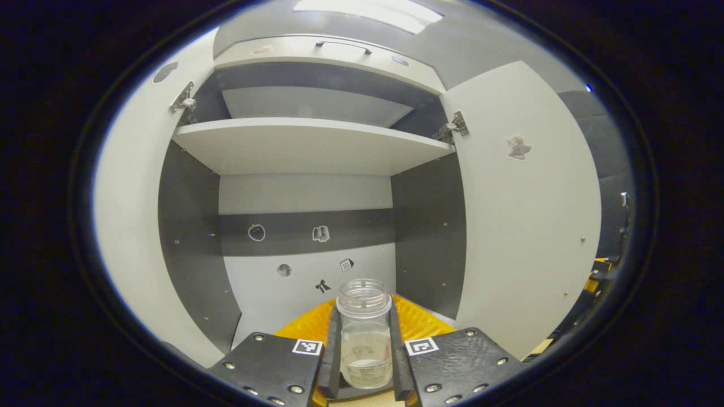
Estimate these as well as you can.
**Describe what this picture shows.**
A robot gripper holds a clear jar in front of an open white and dark grey cabinet with a shelf and a few small stickers inside.

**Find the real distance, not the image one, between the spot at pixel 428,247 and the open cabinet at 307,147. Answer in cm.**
38.0

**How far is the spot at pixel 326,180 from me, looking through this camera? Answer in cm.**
50.6

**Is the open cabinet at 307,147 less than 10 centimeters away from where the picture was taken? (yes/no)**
No

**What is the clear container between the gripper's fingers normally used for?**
Holding food or liquids

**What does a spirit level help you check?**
It helps you check whether a surface is perfectly horizontal or vertical.

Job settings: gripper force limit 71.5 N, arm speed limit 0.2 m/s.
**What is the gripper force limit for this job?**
71.5 N

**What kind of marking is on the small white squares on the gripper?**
Black-and-white marker patterns

